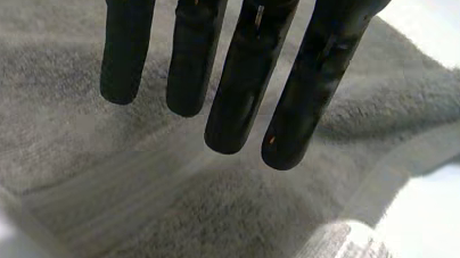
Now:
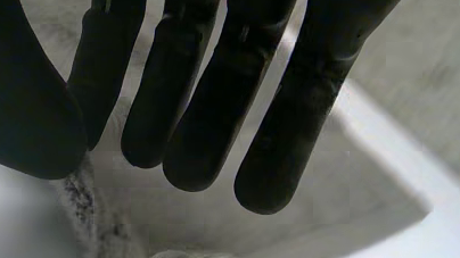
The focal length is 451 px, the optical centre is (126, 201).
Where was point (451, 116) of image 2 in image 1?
out of view
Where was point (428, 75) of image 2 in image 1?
out of view
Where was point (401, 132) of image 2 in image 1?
out of view
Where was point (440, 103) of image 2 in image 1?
out of view
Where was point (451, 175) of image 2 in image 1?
out of view
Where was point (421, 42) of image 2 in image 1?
out of view
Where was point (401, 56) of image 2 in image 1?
out of view
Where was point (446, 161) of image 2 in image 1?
out of view
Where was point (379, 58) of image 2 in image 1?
out of view
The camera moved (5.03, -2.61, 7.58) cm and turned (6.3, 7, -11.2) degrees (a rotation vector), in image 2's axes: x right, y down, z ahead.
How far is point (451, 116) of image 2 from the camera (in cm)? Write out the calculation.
Match in image 1: out of view, so can't triangulate
Estimated depth ≈ 54.5 cm
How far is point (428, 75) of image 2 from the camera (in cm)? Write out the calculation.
Match in image 1: out of view, so can't triangulate
Estimated depth ≈ 55.3 cm
